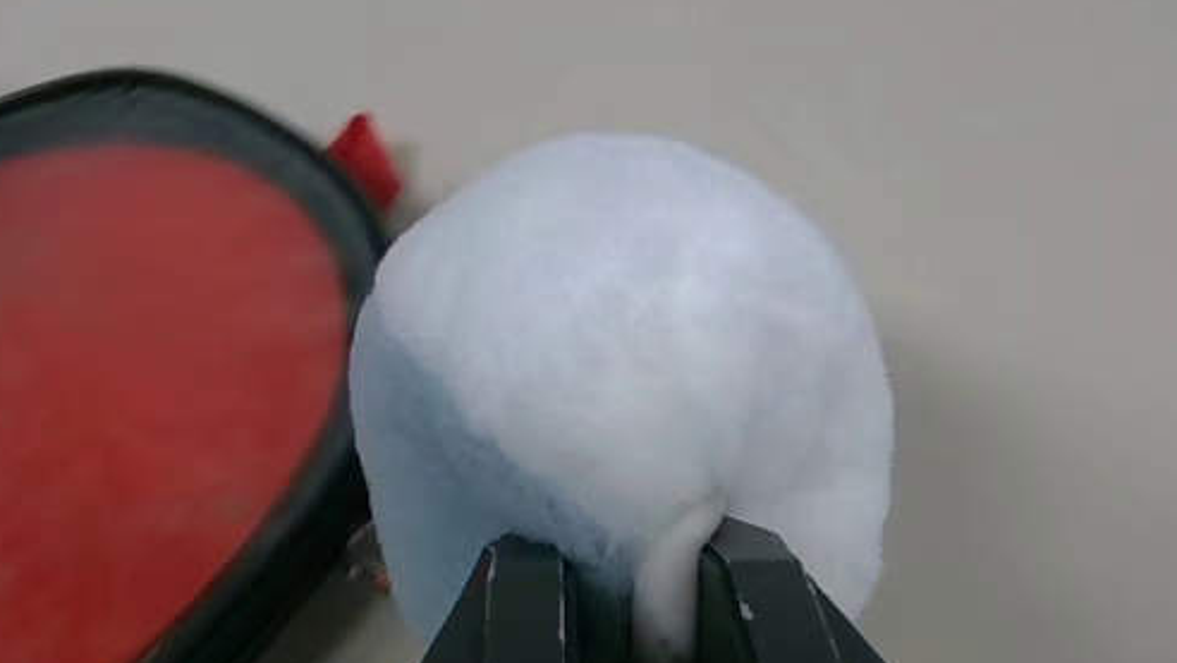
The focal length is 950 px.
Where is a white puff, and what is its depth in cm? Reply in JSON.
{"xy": [623, 405], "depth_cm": 8.4}
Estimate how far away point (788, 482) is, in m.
0.096
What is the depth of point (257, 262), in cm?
21.4
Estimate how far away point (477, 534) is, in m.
0.094
